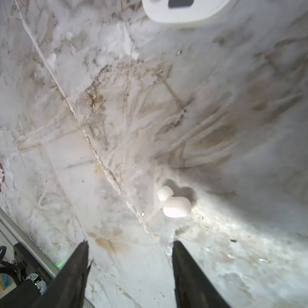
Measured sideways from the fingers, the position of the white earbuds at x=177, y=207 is 3.6 cm right.
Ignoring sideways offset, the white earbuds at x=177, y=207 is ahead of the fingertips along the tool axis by 4.1 cm.
